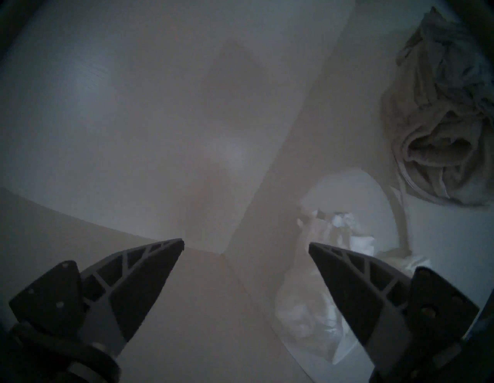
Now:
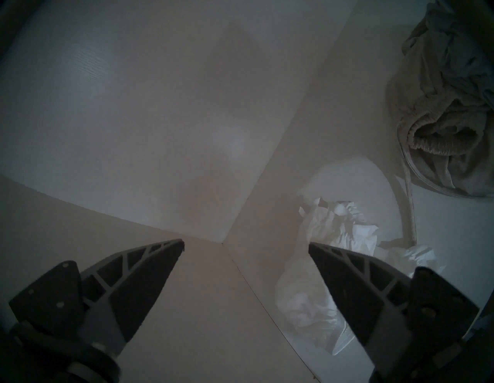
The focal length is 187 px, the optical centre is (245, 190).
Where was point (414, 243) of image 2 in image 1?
[410, 253]
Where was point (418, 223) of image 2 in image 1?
[414, 233]
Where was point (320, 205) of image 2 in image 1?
[318, 216]
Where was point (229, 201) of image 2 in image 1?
[228, 212]
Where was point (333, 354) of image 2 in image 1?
[334, 363]
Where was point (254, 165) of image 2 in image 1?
[252, 177]
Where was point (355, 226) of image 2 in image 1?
[352, 238]
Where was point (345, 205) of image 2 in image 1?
[342, 216]
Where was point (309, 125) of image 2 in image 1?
[305, 137]
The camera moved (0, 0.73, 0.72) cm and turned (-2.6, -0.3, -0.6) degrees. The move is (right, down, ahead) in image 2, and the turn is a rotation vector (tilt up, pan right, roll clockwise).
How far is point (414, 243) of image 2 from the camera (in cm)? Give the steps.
In image 1: (410, 253)
Lens distortion: too large to triangulate
Depth ≈ 22.0 cm
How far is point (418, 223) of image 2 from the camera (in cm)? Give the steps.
In image 1: (414, 233)
Lens distortion: too large to triangulate
Depth ≈ 22.4 cm
